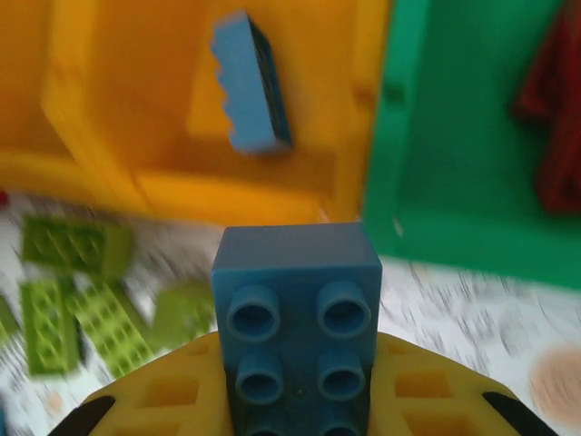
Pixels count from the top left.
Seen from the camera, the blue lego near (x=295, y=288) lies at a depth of 62 millimetres.
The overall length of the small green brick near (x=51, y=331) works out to 61 millimetres.
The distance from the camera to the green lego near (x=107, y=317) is 213 millimetres.
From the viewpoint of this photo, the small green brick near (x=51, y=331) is 225 millimetres away.
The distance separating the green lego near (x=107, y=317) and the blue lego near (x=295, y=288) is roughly 194 millimetres.
